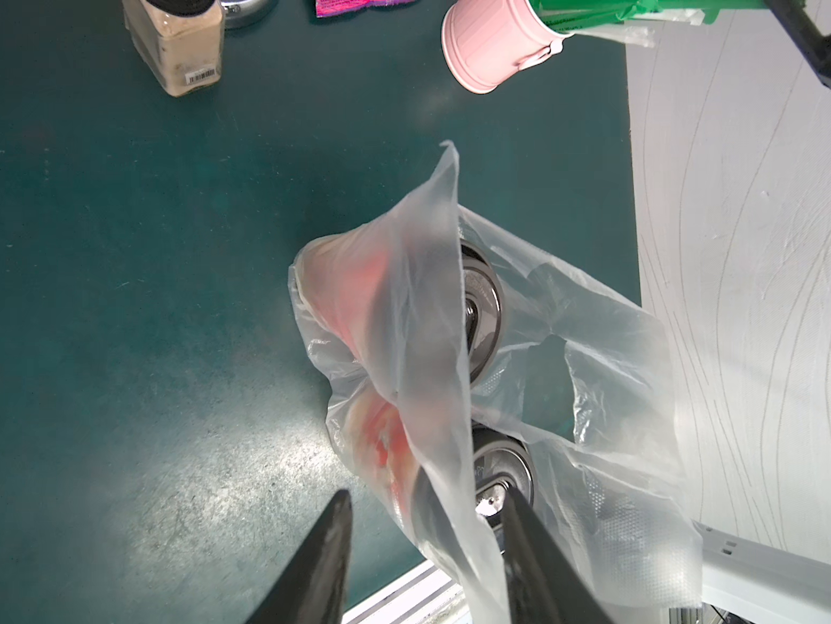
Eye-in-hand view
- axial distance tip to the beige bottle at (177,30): 0.19 meters
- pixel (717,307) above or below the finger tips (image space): Above
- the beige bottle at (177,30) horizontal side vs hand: Left
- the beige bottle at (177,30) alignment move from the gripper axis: Left: 0.14 meters / up: 0.13 meters
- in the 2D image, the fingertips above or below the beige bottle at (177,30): Below
